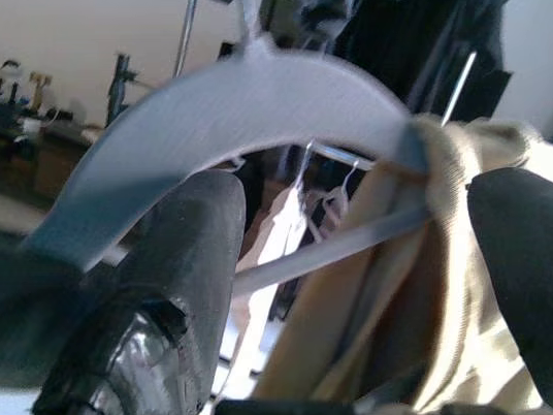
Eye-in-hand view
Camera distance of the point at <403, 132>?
Its depth is about 14.7 cm.
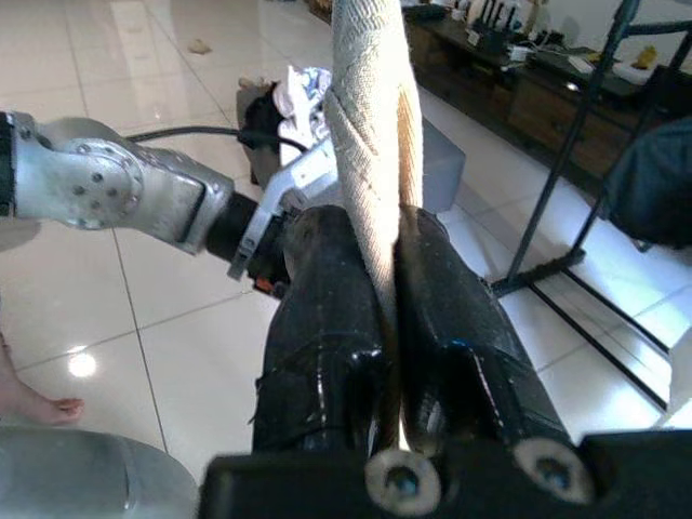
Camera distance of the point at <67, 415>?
Its depth is about 85.9 cm.
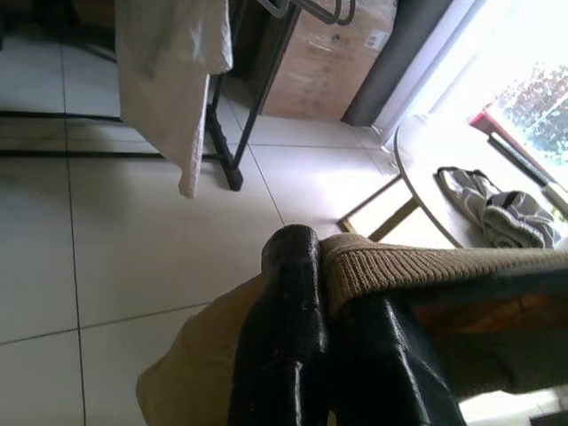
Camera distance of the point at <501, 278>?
Its depth is about 7.3 cm.
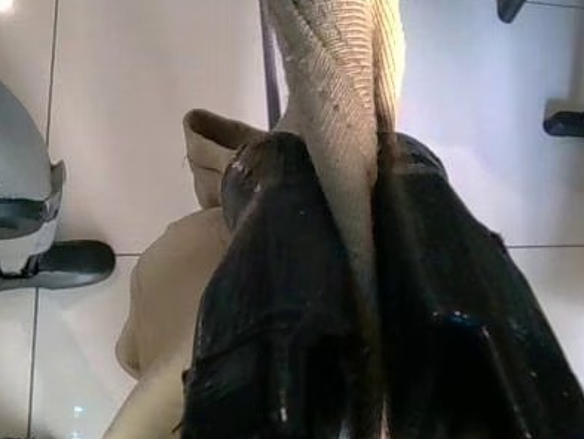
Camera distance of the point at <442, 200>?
Its depth is about 6.8 cm.
